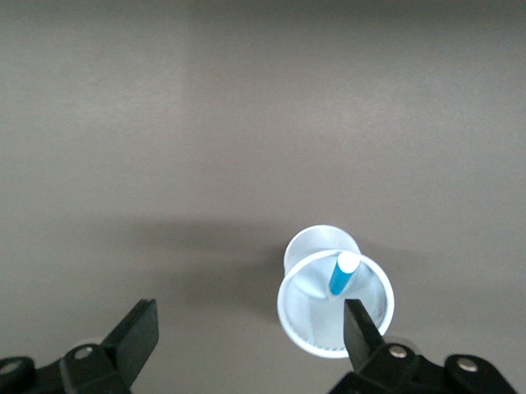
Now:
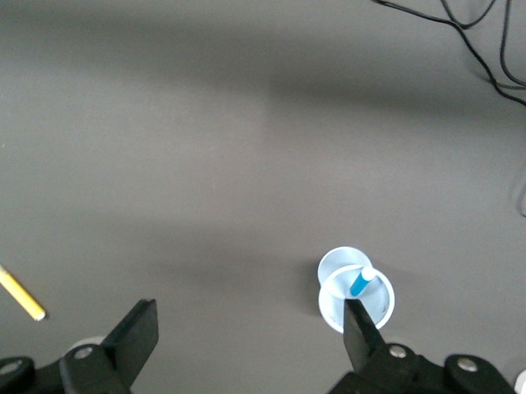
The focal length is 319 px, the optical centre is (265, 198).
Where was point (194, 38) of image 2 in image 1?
out of view
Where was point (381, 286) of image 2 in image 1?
[372, 276]
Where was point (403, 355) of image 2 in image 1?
on the gripper
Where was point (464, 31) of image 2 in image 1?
out of view
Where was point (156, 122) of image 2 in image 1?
[36, 77]
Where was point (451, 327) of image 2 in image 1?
[476, 321]
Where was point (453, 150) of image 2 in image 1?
[459, 69]
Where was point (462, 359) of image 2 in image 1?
on the gripper
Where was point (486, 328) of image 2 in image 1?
[525, 318]
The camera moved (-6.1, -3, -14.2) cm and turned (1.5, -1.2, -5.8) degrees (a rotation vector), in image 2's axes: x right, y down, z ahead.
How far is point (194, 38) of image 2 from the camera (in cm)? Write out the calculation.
Same point in image 1: out of view, so can't triangulate
Estimated depth ≈ 48.1 cm
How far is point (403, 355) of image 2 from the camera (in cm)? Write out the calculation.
Same point in image 1: it moves with the camera, so can't triangulate
Estimated depth ≈ 10.1 cm
